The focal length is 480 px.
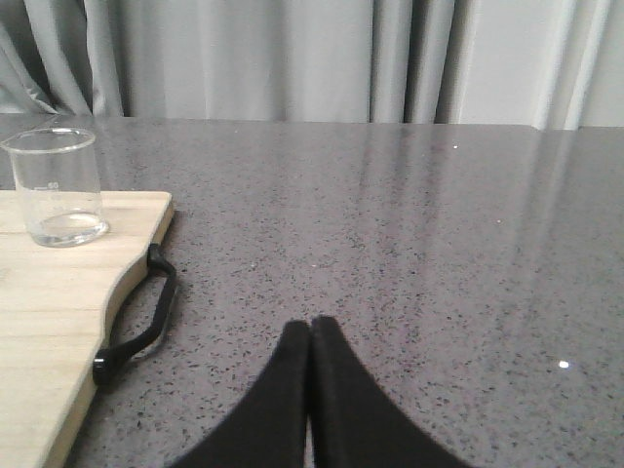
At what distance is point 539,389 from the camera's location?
8.75 inches

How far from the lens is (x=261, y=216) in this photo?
38.3 cm

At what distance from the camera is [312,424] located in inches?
3.91

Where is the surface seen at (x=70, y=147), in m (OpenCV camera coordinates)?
(-0.138, -0.043, 0.272)

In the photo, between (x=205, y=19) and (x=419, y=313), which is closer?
(x=419, y=313)

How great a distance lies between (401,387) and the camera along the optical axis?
0.220m

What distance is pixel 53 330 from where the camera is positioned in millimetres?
218

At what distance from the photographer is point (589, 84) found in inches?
26.53

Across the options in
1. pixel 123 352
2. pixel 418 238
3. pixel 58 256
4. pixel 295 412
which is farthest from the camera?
pixel 418 238

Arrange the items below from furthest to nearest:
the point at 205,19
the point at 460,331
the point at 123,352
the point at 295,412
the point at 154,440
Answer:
the point at 205,19, the point at 460,331, the point at 123,352, the point at 154,440, the point at 295,412

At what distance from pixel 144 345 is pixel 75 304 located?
0.043 meters

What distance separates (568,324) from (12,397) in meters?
0.270

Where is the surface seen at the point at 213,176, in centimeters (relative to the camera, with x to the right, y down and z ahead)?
(-9.9, -4.5, 46.2)

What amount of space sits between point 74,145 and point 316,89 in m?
0.436

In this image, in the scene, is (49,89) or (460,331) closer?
(460,331)

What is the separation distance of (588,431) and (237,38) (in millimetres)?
590

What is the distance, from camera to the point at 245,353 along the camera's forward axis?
23.6cm

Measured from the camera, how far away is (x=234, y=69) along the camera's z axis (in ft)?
2.139

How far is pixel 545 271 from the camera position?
1.051 ft

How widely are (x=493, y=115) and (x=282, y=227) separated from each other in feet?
1.537

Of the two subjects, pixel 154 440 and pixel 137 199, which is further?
pixel 137 199

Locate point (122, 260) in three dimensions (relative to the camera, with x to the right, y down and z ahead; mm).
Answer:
(-112, 21, 277)

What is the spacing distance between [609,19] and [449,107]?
0.757ft
